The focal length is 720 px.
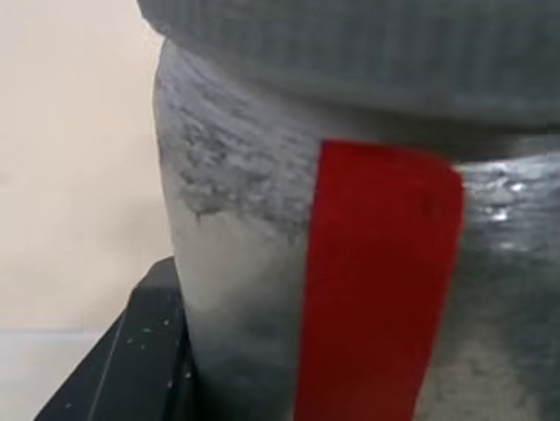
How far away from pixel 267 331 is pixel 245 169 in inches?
0.52

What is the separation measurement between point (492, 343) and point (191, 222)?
0.026 metres

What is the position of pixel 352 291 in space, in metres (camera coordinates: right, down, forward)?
(0.006, 0.006, 0.054)

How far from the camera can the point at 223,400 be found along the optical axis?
65 mm

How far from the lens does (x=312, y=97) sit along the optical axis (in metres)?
0.051

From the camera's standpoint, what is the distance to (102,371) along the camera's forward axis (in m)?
0.067

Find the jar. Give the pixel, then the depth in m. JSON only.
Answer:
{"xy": [461, 313], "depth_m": 0.053}

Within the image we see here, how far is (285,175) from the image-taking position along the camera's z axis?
54 mm

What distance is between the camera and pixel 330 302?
0.054 metres

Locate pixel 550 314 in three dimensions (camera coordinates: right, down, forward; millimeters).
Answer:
(21, 8, 54)

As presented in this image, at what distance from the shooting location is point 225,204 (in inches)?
2.22

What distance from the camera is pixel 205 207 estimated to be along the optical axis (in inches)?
2.28

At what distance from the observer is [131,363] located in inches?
2.65
